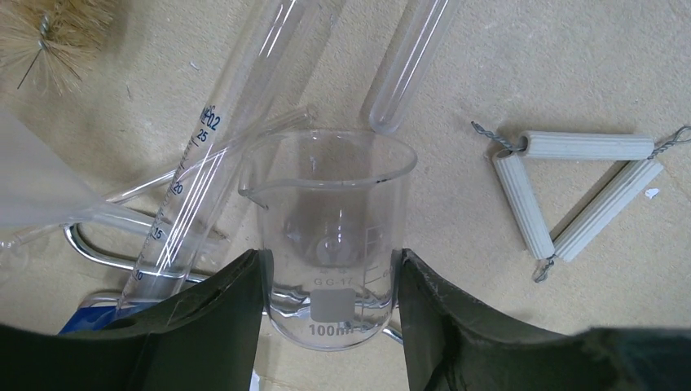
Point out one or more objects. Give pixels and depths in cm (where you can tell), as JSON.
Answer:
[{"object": "graduated cylinder", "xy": [183, 207], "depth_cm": 15.6}, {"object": "white triangle", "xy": [570, 191], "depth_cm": 15.6}, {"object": "glass beaker", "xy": [330, 204]}, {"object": "test tube", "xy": [403, 66], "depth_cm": 13.4}]

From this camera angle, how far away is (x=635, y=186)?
0.478ft

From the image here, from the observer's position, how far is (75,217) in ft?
0.507

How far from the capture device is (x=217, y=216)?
0.158 m

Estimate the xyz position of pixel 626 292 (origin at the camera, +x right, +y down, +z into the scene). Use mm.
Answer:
(142, 48, 179)

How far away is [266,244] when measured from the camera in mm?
116

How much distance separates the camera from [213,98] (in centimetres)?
13.8

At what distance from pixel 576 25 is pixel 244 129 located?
0.438 feet

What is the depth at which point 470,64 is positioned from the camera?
13.4cm

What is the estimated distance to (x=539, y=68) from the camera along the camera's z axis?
135 millimetres

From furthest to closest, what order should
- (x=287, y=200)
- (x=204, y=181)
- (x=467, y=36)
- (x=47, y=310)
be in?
(x=47, y=310)
(x=204, y=181)
(x=467, y=36)
(x=287, y=200)

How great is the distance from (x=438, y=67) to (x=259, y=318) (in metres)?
0.116

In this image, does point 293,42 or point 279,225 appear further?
point 293,42

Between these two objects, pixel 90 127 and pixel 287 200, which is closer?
pixel 287 200

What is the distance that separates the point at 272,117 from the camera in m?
0.141

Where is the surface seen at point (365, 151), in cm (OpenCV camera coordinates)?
(0.6, -1.9, 14.3)

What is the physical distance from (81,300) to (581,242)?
24.4 centimetres
